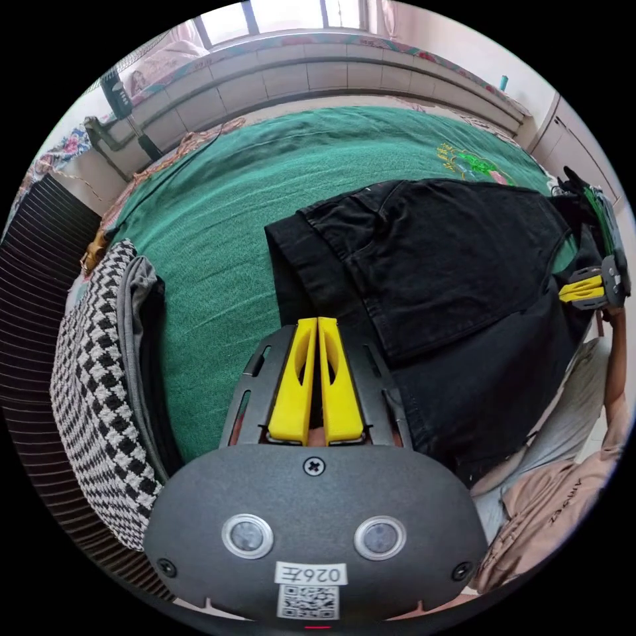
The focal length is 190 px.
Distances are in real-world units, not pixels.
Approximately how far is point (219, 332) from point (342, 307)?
17.2 cm

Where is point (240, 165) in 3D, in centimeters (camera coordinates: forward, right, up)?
(32.2, -18.9, 37.6)

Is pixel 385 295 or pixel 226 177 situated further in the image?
pixel 226 177

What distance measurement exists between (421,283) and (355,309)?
10.0cm

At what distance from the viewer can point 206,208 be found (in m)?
0.296

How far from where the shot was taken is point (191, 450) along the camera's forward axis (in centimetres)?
20.1

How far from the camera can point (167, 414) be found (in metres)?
0.211

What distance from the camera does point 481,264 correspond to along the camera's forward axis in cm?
22.3

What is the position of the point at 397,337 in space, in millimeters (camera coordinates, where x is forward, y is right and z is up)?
(221, 97, -17)

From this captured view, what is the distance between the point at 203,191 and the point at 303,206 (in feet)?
0.896

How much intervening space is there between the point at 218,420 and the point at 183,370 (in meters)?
0.094

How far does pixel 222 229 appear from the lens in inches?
10.94

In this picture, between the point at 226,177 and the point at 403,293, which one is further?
the point at 226,177

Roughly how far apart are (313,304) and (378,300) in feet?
0.269

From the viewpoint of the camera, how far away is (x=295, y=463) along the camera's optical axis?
4.8cm

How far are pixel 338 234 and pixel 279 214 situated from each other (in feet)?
0.365

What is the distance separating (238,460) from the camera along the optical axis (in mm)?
47

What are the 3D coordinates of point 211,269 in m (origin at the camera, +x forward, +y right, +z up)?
(0.263, -0.174, 0.087)

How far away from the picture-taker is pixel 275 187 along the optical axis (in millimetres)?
287

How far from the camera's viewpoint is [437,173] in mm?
280
